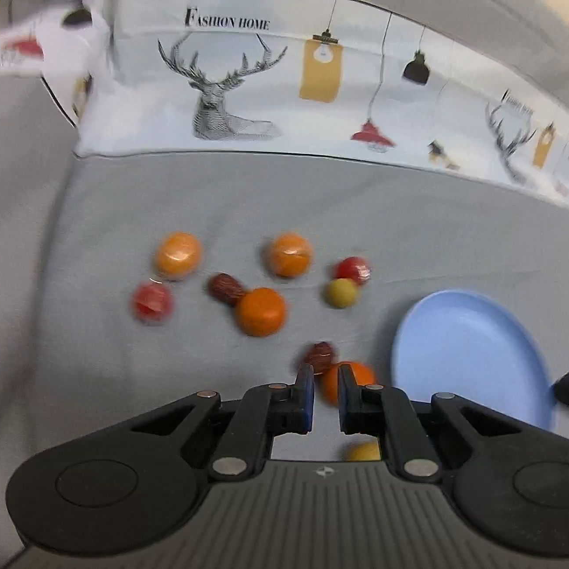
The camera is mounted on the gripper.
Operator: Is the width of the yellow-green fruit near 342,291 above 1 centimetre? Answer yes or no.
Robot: yes
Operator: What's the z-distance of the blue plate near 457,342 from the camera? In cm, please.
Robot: Around 30.6 centimetres.
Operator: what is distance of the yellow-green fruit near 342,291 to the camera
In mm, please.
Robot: Around 288 millimetres.
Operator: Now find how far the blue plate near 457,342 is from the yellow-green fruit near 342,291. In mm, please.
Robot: They're about 129 millimetres apart.
